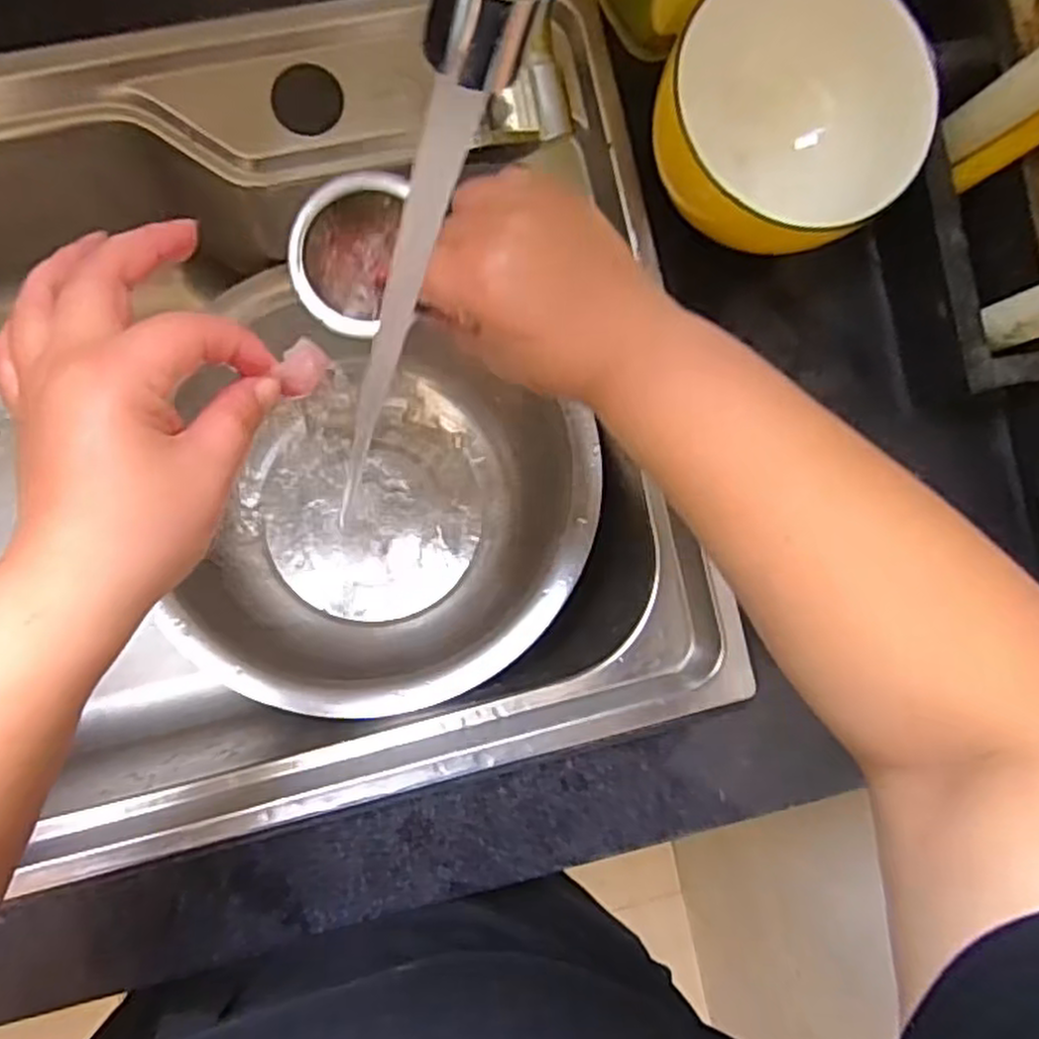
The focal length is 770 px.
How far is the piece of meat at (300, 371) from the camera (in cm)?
29.7
